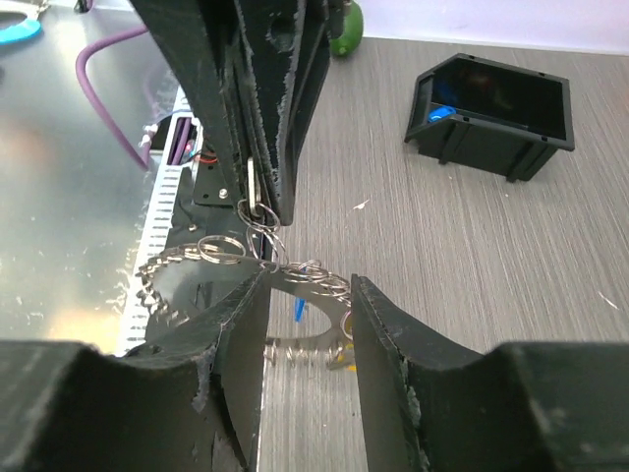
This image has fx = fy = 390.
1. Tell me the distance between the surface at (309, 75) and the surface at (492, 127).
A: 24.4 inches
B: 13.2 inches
B
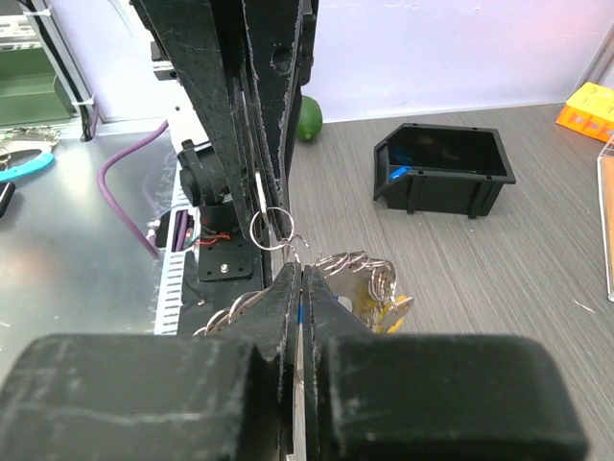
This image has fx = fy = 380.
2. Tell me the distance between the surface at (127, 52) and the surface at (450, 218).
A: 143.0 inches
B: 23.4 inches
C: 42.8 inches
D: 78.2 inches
B
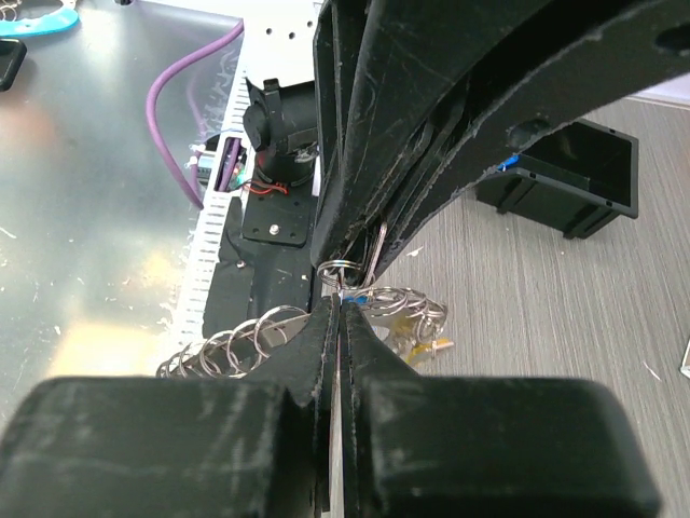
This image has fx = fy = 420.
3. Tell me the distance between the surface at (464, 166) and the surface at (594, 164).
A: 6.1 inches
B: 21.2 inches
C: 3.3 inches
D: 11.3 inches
B
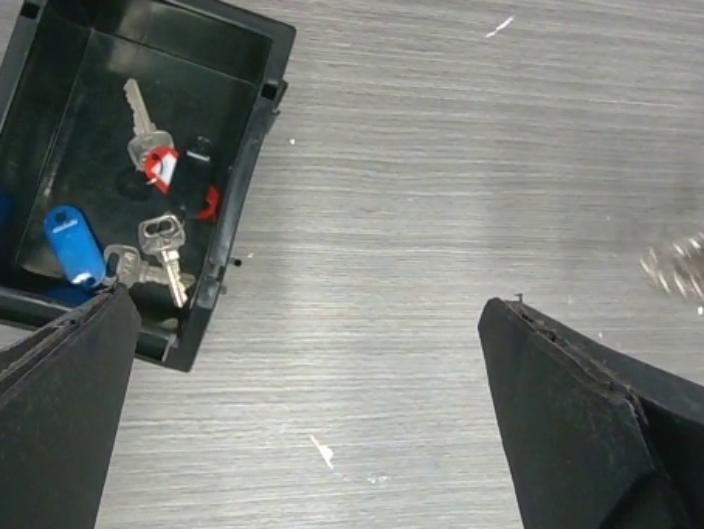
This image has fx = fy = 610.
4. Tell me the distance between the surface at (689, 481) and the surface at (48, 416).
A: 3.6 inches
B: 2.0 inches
A
